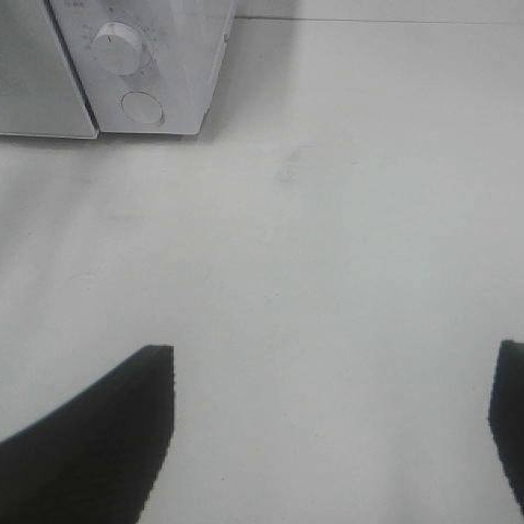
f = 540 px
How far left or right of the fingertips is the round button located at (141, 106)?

6.4 inches to the left

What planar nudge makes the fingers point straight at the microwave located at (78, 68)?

8.1 inches to the left, 1.7 inches up

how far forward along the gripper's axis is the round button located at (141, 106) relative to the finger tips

15.8 inches

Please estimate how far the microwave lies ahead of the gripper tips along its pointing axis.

15.2 inches

